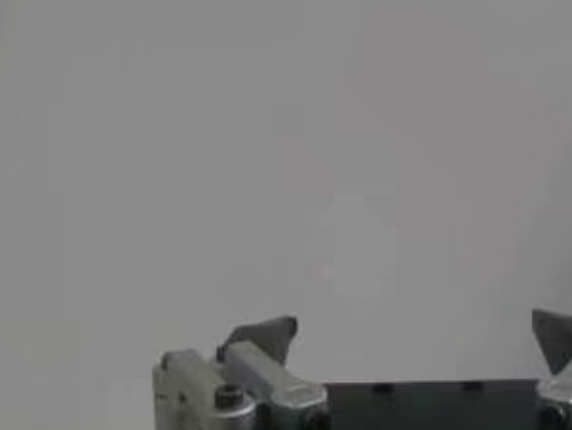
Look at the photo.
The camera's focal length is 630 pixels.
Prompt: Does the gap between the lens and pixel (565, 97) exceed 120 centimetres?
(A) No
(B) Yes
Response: A

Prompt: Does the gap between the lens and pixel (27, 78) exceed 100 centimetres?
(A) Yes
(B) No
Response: B

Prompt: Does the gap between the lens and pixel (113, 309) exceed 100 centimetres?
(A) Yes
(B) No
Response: B

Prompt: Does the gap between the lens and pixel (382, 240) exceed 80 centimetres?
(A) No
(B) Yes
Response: A

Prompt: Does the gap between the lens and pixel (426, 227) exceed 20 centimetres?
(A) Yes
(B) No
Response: A

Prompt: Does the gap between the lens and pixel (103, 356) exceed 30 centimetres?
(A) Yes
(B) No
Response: A

